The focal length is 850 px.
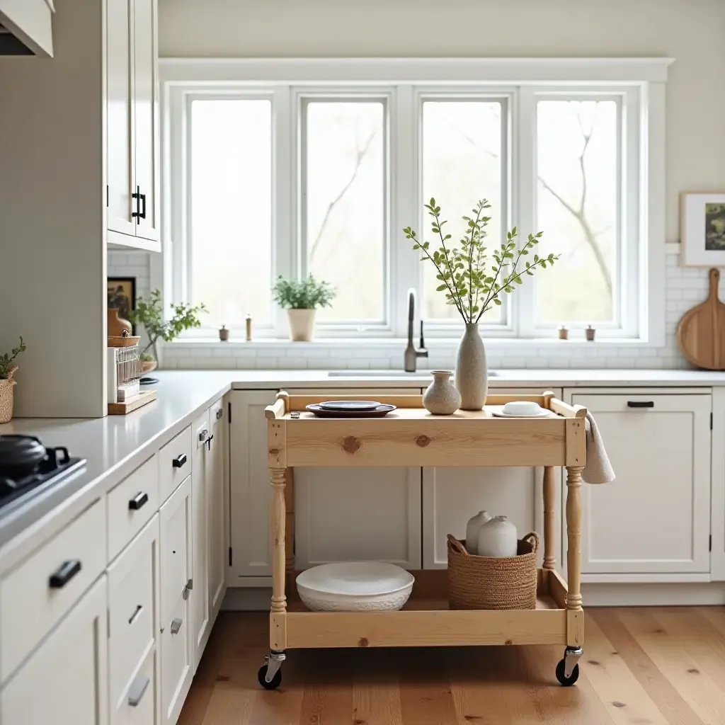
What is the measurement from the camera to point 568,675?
9.78 feet

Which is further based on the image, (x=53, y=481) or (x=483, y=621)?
(x=483, y=621)

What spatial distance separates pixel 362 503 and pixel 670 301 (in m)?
1.90

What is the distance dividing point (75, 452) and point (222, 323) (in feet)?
8.15

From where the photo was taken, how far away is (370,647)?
10.7ft

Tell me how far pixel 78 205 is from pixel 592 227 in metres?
2.75

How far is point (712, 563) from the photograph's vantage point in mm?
3693

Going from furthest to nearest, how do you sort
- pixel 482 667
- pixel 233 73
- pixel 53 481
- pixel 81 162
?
pixel 233 73 → pixel 482 667 → pixel 81 162 → pixel 53 481

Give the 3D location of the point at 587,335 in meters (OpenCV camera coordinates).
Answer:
(1.14, -0.13, 4.30)

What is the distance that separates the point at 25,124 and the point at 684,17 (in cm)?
326

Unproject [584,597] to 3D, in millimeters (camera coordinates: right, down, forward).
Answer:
(993, 1053, 3795)

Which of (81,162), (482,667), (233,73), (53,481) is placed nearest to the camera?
(53,481)

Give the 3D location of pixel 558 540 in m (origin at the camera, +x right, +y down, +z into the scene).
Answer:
(0.84, 0.76, 3.64)

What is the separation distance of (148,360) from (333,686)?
156 centimetres

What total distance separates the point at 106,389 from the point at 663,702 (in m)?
2.11

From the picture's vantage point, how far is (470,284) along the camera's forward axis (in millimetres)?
3176

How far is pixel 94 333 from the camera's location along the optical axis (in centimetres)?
267

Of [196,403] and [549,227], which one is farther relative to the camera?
[549,227]

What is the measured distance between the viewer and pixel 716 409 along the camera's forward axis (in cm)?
366

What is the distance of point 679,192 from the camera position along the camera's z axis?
4254mm

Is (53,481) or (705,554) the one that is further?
(705,554)

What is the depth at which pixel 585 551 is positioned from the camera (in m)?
3.69

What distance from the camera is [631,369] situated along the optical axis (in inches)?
168
